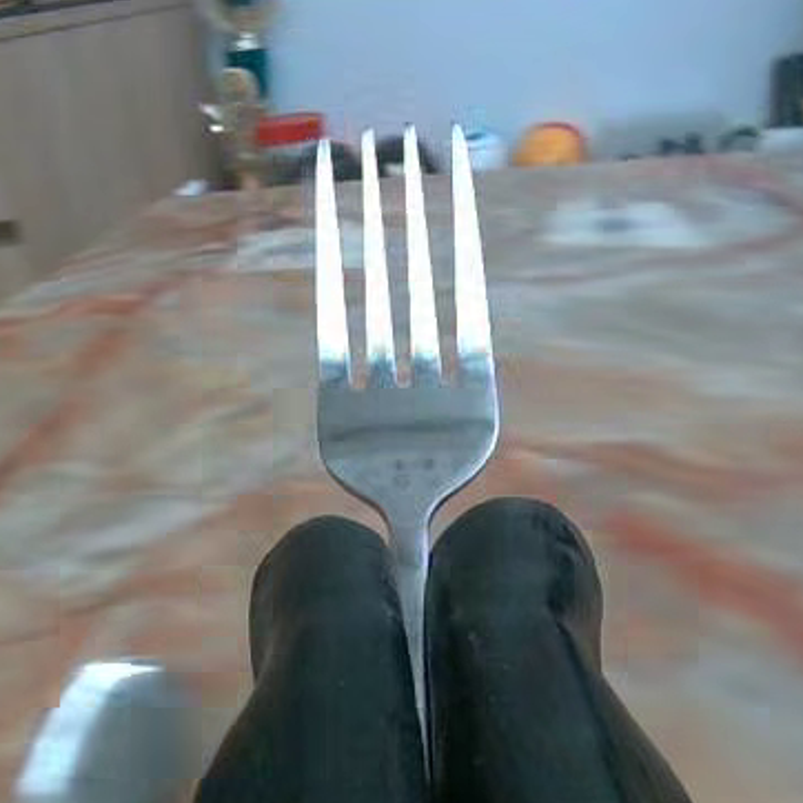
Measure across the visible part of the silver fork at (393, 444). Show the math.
Real size ≈ 2.3 cm
Edge pixels: (320, 446), (493, 443)
Size in the image = √((493 - 320)² + (446 - 443)²) = 173 px
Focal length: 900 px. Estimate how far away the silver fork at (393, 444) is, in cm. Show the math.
Depth = focal length · real size / size in the image = 900 · 2.3 / 173 = 12.0 cm
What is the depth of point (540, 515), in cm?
9.8
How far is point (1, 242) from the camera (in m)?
0.95
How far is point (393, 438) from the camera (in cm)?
11.9
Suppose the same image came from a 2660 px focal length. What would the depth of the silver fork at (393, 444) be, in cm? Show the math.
Depth = focal length · real size / size in the image = 2660 · 2.3 / 173 = 35.4 cm
